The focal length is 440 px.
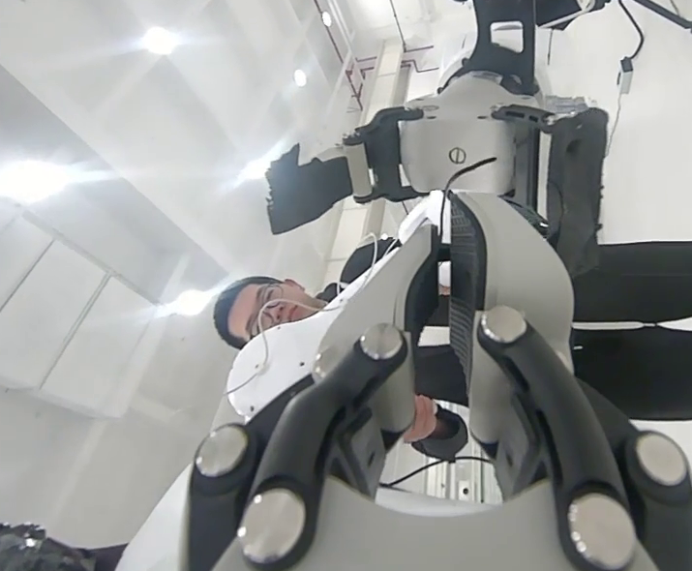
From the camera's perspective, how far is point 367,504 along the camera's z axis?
0.223ft

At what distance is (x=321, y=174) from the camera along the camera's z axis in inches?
7.82

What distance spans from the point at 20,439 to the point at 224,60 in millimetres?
3418

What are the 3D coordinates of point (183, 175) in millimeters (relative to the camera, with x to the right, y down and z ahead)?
(-1382, -1016, 4129)

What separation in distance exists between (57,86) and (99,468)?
2821 millimetres

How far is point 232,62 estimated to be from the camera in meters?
4.421

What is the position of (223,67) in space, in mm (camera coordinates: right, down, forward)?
(-1169, -2175, 4328)

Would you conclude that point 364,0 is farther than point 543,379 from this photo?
Yes

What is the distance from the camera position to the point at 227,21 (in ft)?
14.200

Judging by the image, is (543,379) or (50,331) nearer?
(543,379)

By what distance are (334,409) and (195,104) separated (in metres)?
4.616

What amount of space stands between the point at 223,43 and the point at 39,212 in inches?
86.37

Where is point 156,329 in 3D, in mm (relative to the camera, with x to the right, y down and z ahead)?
(-1515, 314, 4180)

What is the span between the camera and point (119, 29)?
3.619 metres

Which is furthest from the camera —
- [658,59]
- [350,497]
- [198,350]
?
[198,350]

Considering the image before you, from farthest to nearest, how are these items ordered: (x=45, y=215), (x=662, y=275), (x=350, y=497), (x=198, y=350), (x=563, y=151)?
(x=198, y=350)
(x=45, y=215)
(x=662, y=275)
(x=563, y=151)
(x=350, y=497)

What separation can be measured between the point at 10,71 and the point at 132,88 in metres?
0.724

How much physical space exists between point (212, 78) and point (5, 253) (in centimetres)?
214.2

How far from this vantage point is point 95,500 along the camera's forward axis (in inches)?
157.03

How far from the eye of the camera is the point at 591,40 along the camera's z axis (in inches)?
127.93

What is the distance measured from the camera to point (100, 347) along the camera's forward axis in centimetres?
391.7

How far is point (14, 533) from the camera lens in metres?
0.551

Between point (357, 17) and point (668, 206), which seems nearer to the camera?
point (668, 206)
